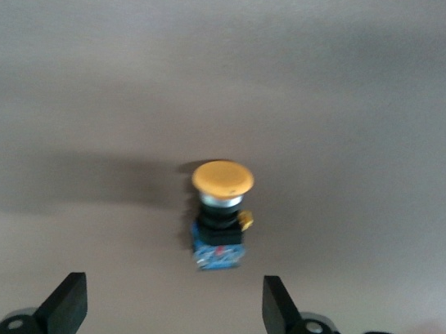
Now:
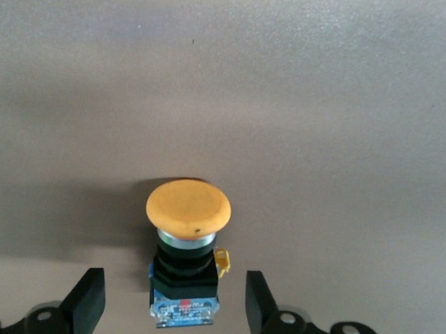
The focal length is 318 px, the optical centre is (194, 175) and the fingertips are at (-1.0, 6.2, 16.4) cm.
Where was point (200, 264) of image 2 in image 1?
[231, 219]
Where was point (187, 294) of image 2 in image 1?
[222, 241]
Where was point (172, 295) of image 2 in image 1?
[211, 243]
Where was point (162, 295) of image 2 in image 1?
[203, 243]
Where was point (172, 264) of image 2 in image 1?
[211, 219]
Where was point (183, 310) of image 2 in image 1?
[218, 255]
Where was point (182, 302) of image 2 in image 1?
[218, 248]
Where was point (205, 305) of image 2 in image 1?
[235, 251]
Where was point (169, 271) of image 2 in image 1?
[208, 224]
